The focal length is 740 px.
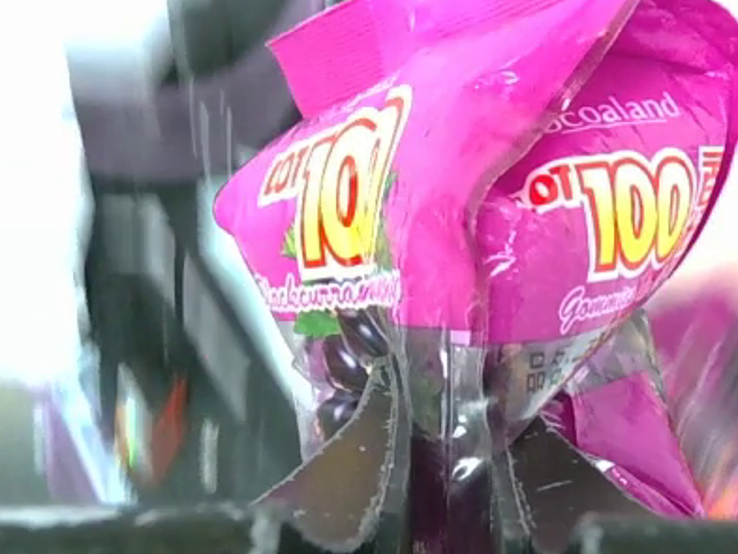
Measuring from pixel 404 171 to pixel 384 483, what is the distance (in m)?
0.045

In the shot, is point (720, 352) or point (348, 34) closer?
point (348, 34)

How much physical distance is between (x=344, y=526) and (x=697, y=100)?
8.2 cm

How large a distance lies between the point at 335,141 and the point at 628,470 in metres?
0.081

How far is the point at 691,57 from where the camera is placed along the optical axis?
11.0 centimetres

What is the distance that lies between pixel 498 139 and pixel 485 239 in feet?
0.044

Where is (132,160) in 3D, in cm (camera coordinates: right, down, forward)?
(-11.8, -5.9, 38.5)

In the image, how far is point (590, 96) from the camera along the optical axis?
10.3 cm

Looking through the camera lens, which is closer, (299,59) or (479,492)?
(479,492)

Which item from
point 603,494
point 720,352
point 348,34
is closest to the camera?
point 603,494

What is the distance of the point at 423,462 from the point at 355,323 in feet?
0.130

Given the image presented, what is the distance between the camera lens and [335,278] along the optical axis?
0.134 metres

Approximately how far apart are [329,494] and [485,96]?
5.5 centimetres

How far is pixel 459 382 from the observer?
0.093 metres

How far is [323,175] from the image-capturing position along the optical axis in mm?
137

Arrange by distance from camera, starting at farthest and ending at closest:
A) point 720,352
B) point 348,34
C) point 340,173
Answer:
point 720,352 → point 348,34 → point 340,173

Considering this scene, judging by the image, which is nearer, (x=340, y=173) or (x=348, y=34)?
(x=340, y=173)

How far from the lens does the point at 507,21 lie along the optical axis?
0.394 feet

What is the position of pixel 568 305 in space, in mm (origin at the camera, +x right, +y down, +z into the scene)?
(27, 4, 97)

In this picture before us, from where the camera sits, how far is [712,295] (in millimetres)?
477

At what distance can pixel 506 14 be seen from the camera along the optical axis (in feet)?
0.405

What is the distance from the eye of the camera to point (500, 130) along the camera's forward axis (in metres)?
0.096

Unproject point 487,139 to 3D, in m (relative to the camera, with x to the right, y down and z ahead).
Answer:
(0.016, -0.018, 0.096)
